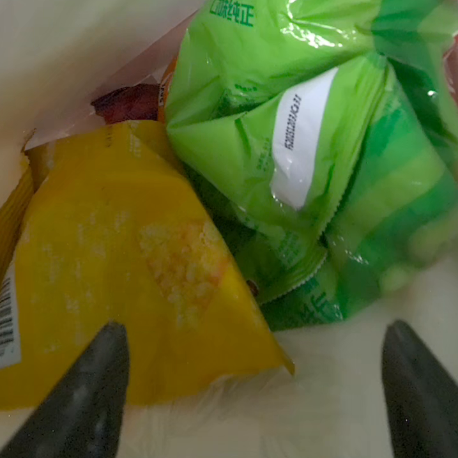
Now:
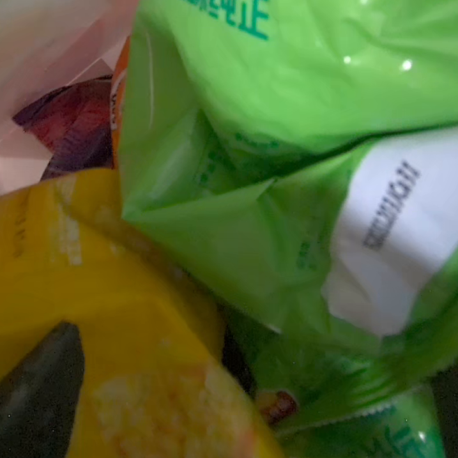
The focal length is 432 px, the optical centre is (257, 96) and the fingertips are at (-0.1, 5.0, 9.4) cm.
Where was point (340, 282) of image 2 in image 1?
[277, 175]
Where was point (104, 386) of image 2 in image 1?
[145, 227]
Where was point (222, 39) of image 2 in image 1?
[232, 30]
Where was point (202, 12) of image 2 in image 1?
[224, 18]
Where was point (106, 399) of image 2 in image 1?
[145, 235]
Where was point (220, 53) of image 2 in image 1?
[231, 38]
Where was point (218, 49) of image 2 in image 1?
[230, 35]
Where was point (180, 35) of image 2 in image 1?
[212, 32]
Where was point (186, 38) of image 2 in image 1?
[215, 33]
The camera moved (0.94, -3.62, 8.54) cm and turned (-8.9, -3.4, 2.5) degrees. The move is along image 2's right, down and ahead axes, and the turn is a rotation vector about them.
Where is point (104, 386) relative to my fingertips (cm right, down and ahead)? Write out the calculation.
In image 1: (145, 227)
Lens distortion: small
With the camera's turn undone = (145, 227) rotated by (8.9, 3.4, -2.5) degrees = (179, 159)
Disparity in y = 159 - 386 = -227 px
Pixels from centre = 159 - 96 = 63 px
Depth = (focal length * move down - pixels from centre * move ahead) / disparity = (432 * (-3.62) - 63 * 8.54) / (-227) = (-1563.84 - 538.02) / (-227) = -2101.86 / (-227) = 9.3 cm
Right of the camera ≈ -3.3 cm
Down from the camera ≈ 5.8 cm
Offset = (right, down, depth) - fingertips = (-3.3, 5.8, 9.3) - (-0.1, 5.0, 9.4) = (-3.2, 0.8, -0.1) cm
Would the fingertips close on that exact spot? maybe
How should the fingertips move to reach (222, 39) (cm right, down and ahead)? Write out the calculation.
In image 1: (232, 30)
Lens distortion: small, but non-square pixels can throw off triangulation
Depth ≈ 7.6 cm
Right of the camera = (x - centre x) * depth / focal length = (222 - 257) * 7.6 / 432 = -0.6 cm
Down from the camera = (y - centre y) * depth / focal length = (39 - 96) * 7.6 / 432 = -1.0 cm
Offset = (right, down, depth) - fingertips = (-0.6, -1.0, 7.6) - (-0.1, 5.0, 9.4) = (-0.5, -6.0, -1.8) cm
Would the fingertips close on that exact spot? no
